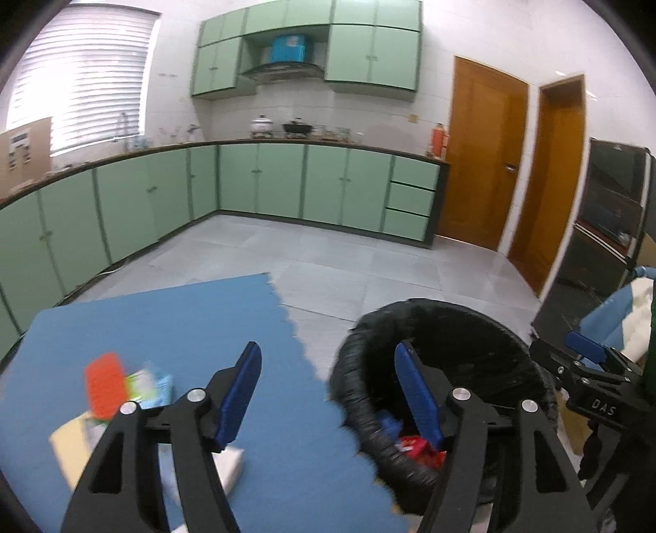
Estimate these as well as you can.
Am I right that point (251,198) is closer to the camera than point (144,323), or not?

No

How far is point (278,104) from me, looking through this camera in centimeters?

213 cm

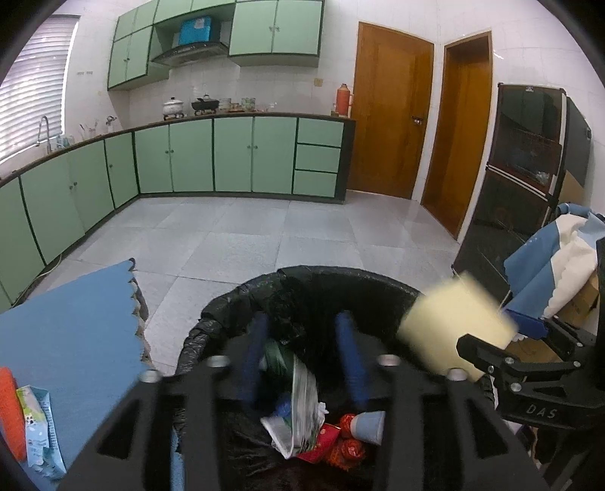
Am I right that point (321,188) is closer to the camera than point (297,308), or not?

No

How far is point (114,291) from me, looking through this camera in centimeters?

26 cm

